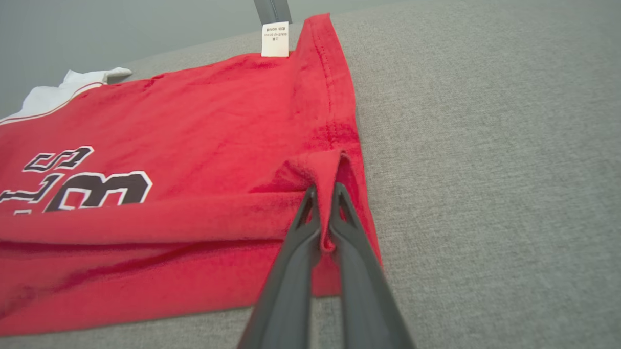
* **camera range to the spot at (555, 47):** 19.4 centimetres.
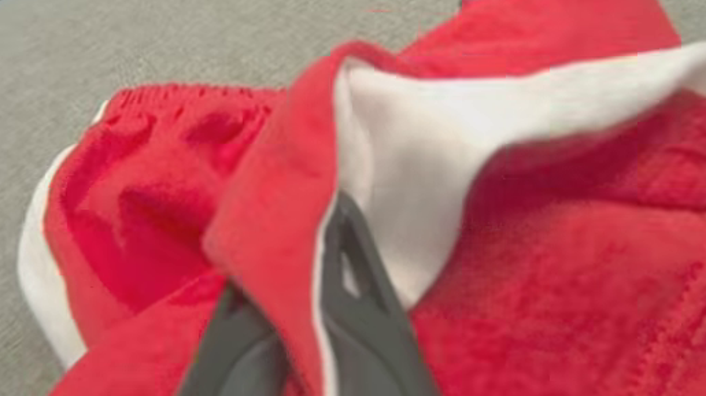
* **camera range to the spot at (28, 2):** 34.4 centimetres.
